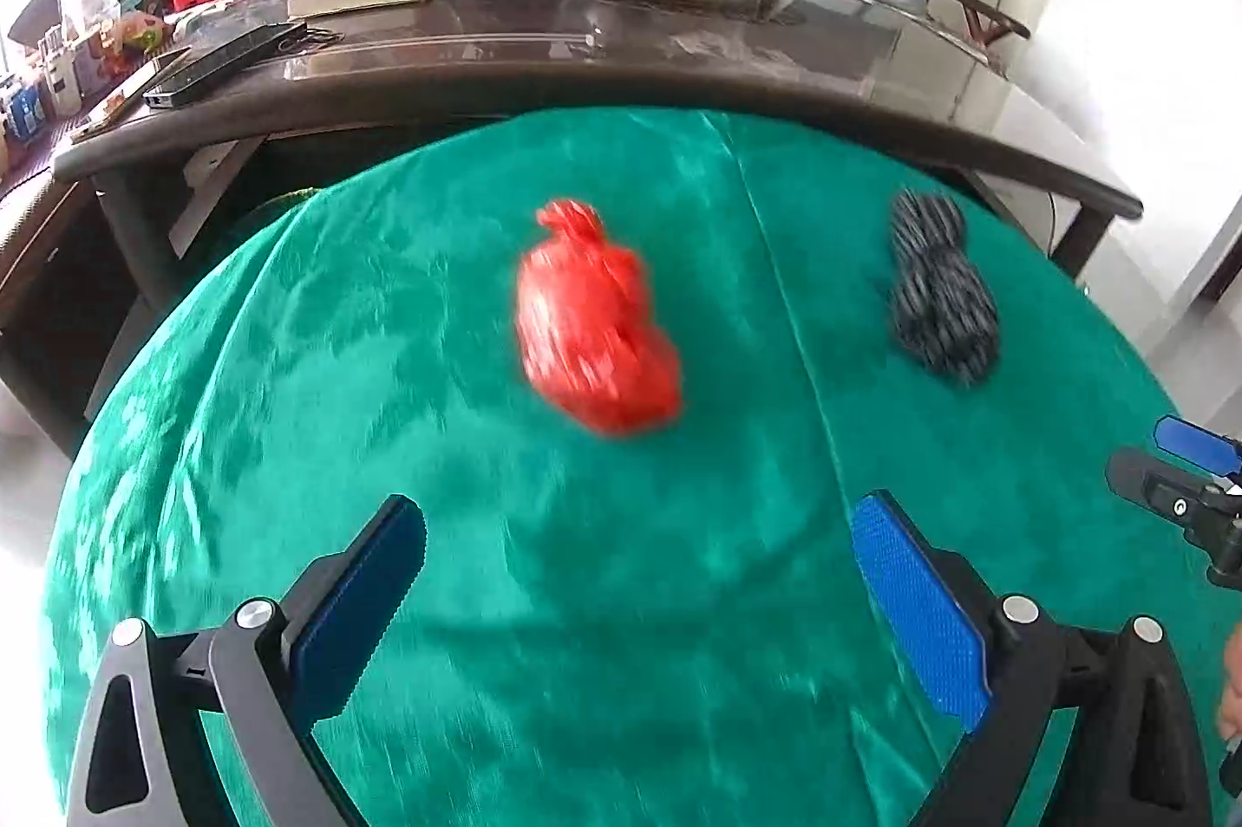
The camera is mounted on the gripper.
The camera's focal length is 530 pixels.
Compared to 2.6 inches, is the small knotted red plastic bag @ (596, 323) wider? no
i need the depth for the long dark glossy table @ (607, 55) 34.2 centimeters
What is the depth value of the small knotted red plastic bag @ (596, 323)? 16.8 centimeters
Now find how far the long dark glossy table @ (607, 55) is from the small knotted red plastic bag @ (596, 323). 27.2 centimeters
